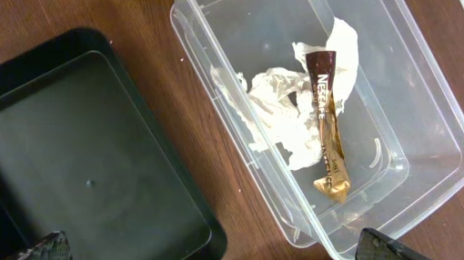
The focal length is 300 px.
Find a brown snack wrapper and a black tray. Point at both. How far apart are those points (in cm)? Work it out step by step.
Brown snack wrapper: pixel (334, 185), depth ≈ 33.9 cm
Black tray: pixel (53, 157), depth ≈ 30.9 cm
Gap across the image ≈ 30.9 cm
Depth gap = 33.9 - 30.9 = 3.0 cm
Straight-line distance = sqrt(gap across the image^2 + depth gap^2) = sqrt(30.9^2 + 3.0^2) = 31.0 cm
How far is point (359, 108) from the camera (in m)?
0.376
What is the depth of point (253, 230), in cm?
34.5
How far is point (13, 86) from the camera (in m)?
0.304
